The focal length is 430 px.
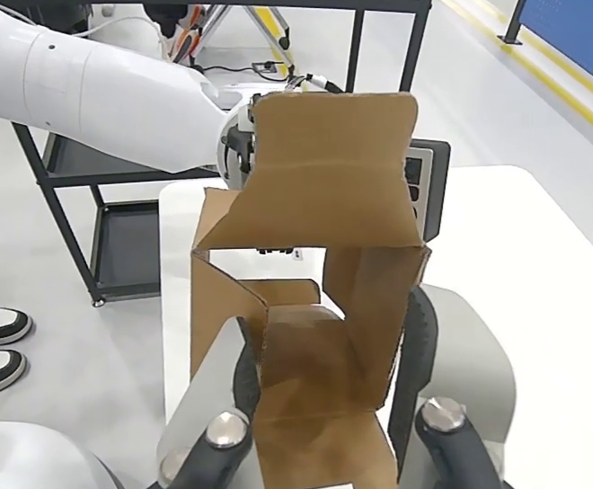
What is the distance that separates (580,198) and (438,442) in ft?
6.730

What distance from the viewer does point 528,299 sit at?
0.519m

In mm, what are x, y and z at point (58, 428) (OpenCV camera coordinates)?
(-485, 374, 875)

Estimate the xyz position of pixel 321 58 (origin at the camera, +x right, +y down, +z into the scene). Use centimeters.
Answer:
(10.2, -91.5, 228.2)

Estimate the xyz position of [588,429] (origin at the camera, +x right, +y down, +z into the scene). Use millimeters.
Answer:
(295, 190, 395)

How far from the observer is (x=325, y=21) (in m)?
2.679

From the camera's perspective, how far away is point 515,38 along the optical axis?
2.780m

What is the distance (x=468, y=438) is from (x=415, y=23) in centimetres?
96.4

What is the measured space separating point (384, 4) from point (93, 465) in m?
0.957

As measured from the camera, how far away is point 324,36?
2.502 meters

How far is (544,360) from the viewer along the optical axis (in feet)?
1.485

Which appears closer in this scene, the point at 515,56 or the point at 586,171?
the point at 586,171

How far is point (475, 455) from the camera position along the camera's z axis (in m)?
0.070

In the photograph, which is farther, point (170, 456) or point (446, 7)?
point (446, 7)

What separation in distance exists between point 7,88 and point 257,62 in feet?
6.460

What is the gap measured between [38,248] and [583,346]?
1305mm

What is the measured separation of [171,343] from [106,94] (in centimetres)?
23.3

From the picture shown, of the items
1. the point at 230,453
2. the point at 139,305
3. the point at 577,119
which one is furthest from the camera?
the point at 577,119

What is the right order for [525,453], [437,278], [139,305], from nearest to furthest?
1. [525,453]
2. [437,278]
3. [139,305]

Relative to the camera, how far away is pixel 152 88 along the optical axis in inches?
14.60

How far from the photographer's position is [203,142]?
0.379m

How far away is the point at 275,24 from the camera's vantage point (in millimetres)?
2268

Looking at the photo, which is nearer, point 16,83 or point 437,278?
point 16,83
